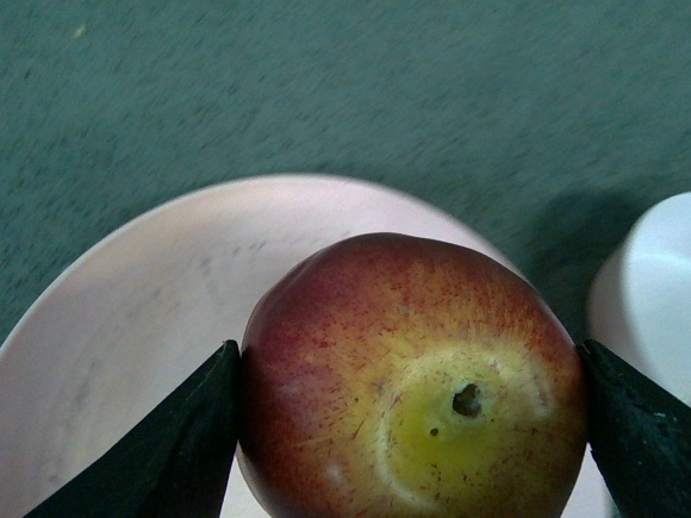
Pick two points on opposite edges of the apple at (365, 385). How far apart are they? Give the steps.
True size: about 6.7 cm
Opposite edges: (243, 385), (584, 385)
Apparent size = 584 - 243 = 341 px
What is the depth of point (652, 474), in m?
0.076
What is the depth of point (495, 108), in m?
0.280
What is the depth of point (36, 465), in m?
0.162
